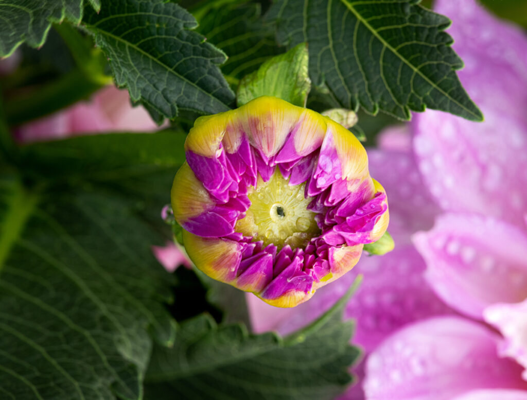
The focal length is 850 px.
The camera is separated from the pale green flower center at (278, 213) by 120mm.
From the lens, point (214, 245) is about 118mm away.
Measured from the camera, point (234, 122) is 118mm away.
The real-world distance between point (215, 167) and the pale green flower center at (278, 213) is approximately 11mm.
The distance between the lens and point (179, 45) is 130mm.
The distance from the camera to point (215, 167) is 117mm.
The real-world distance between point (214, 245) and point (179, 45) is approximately 33mm.
